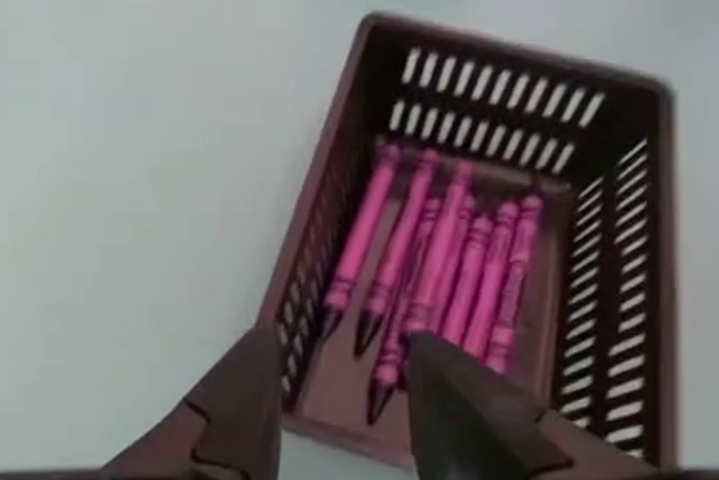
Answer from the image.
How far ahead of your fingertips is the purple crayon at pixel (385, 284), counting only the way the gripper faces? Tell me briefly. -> The purple crayon at pixel (385, 284): 10.5 cm.
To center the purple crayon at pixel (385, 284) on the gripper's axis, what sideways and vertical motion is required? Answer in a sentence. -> Move the gripper 2.3 cm right and 3.2 cm down.
